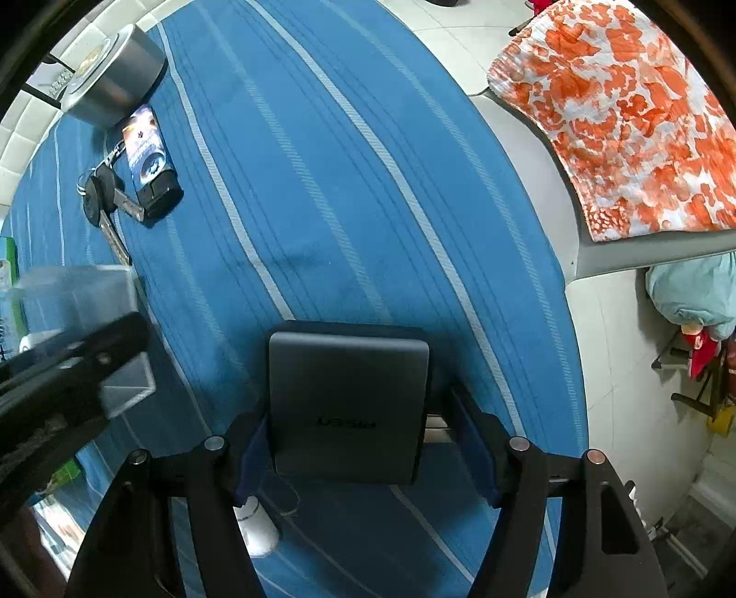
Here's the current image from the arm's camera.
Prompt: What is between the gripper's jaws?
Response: A dark grey boxy object

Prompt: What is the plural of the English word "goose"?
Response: Geese

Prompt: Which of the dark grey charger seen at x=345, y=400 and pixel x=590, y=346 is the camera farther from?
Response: Pixel x=590, y=346.

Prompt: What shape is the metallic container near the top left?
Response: It is a short, round cylinder.

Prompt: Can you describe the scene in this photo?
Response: The camera looks down at a table with a blue striped cloth, where keys, a round metallic container, a clear plastic box and other small items sit. Black gripper jaws reach in from the bottom around a dark, boxy object. To the right are a chair with an orange and white patterned cloth on it and a pale tiled floor.

